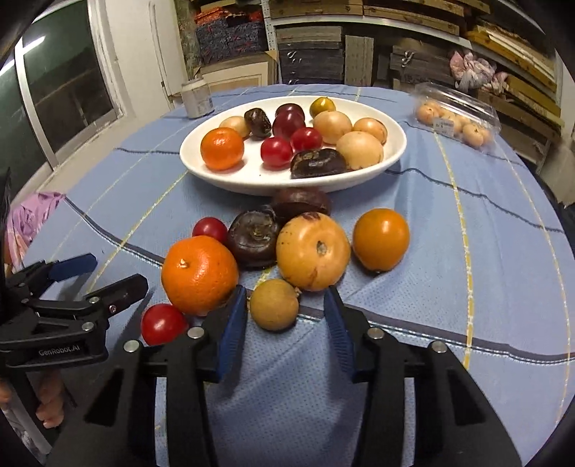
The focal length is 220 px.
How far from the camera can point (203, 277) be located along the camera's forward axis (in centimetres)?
10.7

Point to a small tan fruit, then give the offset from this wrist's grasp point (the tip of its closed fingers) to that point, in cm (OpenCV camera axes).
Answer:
[275,304], offset (-0.5, -0.2, -2.1)

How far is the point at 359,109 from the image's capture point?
264 millimetres

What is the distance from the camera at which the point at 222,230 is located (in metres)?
0.150

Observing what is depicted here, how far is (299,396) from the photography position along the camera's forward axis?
9.3 cm

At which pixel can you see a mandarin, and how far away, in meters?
[199,275], 0.107 meters

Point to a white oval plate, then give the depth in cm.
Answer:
(252,183), 14.9 cm

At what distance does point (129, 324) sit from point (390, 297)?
185 mm

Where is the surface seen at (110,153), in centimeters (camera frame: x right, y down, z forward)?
(-39.9, -19.0, 36.4)

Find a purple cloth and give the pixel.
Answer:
(29, 216)

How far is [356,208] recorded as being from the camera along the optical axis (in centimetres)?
17.6

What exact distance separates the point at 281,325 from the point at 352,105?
305 mm

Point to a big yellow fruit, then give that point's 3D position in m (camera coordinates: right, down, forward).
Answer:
(313, 252), at (0.015, 0.008, 0.114)

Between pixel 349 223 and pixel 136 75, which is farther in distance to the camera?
pixel 136 75

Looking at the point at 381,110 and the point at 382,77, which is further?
the point at 382,77

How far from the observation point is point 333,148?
0.232 metres

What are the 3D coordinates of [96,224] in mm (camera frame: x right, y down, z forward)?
(-249, -16, 214)

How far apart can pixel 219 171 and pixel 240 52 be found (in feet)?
4.841

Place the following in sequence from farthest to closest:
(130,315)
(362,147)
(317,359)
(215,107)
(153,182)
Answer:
1. (215,107)
2. (153,182)
3. (362,147)
4. (130,315)
5. (317,359)

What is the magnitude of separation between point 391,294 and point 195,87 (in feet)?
1.621

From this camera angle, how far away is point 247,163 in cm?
22.2

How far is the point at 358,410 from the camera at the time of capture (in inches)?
3.29
